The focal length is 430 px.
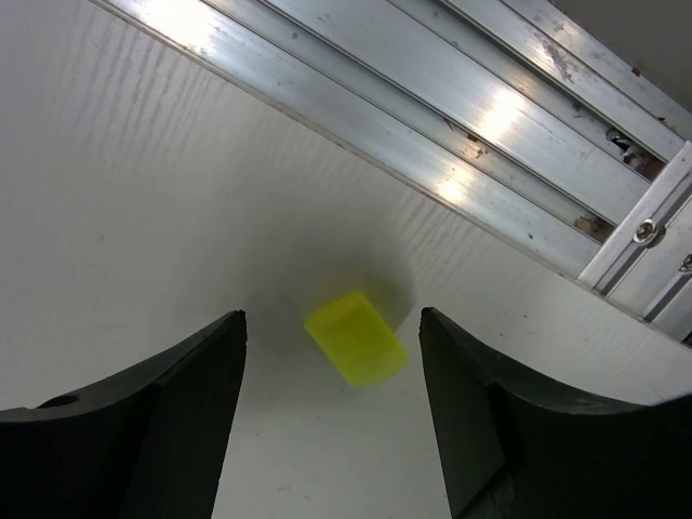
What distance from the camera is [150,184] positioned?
0.457 feet

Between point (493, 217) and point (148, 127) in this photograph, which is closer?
point (148, 127)

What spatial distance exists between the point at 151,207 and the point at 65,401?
0.082 m

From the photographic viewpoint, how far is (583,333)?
174 mm

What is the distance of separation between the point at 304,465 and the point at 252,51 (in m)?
0.171

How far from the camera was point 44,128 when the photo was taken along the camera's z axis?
5.19 inches

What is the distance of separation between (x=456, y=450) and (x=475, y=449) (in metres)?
0.015

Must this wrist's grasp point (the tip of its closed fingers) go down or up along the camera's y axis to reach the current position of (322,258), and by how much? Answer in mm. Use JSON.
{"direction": "up", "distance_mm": 21}

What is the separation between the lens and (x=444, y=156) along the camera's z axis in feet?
0.521

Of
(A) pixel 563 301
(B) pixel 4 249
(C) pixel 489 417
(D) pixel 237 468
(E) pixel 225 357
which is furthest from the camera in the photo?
(D) pixel 237 468

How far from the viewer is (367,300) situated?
15.7 centimetres

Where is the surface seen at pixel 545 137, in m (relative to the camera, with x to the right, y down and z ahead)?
(0.073, -0.046, 0.158)

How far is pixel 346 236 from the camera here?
5.88 inches

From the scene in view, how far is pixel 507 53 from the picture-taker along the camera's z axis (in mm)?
148

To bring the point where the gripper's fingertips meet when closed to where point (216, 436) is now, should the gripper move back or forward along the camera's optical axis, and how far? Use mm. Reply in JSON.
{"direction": "back", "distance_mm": 36}

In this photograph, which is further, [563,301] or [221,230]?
[563,301]

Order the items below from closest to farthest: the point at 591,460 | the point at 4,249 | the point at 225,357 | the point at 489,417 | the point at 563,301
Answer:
the point at 591,460, the point at 489,417, the point at 225,357, the point at 4,249, the point at 563,301

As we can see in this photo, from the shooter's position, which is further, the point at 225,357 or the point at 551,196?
the point at 551,196

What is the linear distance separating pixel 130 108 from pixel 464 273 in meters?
0.125

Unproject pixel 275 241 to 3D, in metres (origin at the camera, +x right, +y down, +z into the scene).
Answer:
(-0.025, -0.007, 0.148)

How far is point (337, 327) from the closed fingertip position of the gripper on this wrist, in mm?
5

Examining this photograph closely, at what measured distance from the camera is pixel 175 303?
15.7 centimetres

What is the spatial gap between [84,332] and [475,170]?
15.9 cm

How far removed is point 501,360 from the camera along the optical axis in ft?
0.312

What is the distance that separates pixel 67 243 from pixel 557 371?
0.197m

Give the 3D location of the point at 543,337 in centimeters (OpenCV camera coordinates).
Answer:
(8.0, 3.1, 17.3)

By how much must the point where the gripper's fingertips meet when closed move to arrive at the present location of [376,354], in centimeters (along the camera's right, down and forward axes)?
(1.6, 1.4, 0.6)
